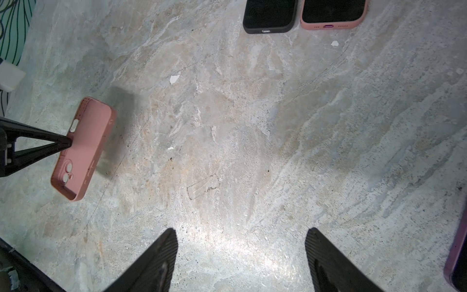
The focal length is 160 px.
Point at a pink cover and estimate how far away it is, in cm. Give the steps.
Pixel: (91, 134)
Opposite edges: (63, 194), (101, 102)
Size in pixels = √((101 - 63)² + (194 - 102)²) = 100 px
Physical size ≈ 15.7 cm
Depth = focal length × physical size / size in pixels = 160 × 15.7 / 100 = 25.1 cm
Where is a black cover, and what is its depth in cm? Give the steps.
Pixel: (269, 15)
Opposite edges: (243, 17), (295, 17)
Size in pixels = 295 - 243 = 52 px
Physical size ≈ 7.5 cm
Depth = focal length × physical size / size in pixels = 160 × 7.5 / 52 = 23.1 cm
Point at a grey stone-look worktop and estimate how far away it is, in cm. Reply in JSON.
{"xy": [252, 126], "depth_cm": 23.0}
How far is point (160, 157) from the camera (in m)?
0.273
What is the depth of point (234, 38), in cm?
25.5
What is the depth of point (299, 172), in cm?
20.4
